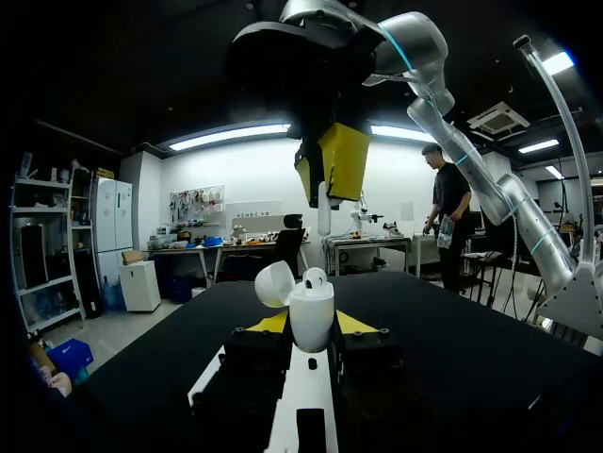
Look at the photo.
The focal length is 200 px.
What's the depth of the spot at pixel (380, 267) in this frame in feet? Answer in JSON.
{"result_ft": 9.4}
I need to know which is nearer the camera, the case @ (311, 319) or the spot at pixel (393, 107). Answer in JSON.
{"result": "case @ (311, 319)"}
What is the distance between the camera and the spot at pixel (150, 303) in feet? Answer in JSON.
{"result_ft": 5.7}
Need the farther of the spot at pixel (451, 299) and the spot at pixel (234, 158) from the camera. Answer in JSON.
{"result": "spot at pixel (234, 158)"}
